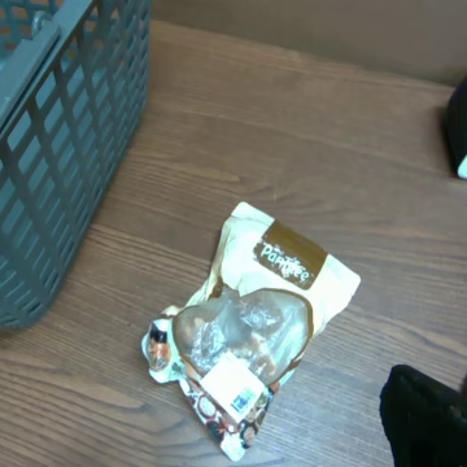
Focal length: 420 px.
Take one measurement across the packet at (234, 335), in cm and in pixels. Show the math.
Real span ~ 20.7 cm
Edge pixels: (189, 402), (302, 237)
Apparent span = sqrt((302 - 189)**2 + (402 - 237)**2) = 200 px
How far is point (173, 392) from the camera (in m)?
0.405
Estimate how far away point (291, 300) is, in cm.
41.8
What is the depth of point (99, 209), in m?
0.502
